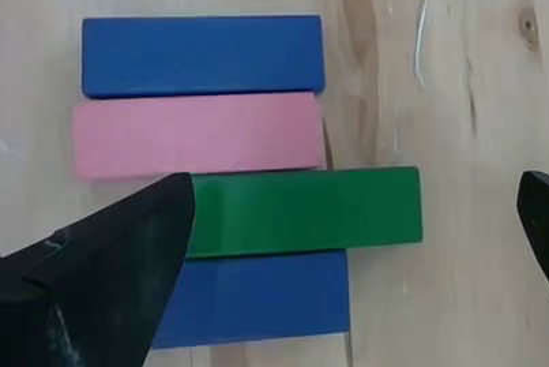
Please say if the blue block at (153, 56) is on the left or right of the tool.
Left

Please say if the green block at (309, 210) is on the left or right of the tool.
Left

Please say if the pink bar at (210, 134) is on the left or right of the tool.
Left

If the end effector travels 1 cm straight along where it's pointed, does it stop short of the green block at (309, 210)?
Yes

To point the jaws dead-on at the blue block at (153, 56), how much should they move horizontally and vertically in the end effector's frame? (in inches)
Left 2.5 in, then up 1.0 in

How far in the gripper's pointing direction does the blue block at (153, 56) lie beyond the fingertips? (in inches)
1.5 in

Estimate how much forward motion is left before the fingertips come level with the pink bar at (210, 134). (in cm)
3.0 cm

